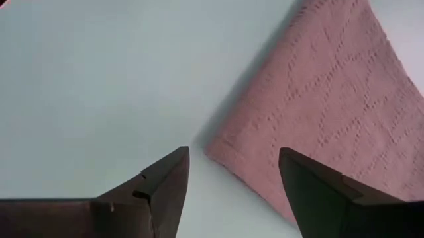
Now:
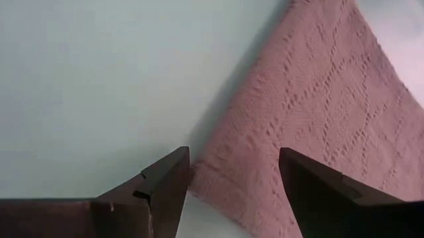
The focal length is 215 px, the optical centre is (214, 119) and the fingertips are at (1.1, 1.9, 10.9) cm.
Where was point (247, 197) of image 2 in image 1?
[249, 163]
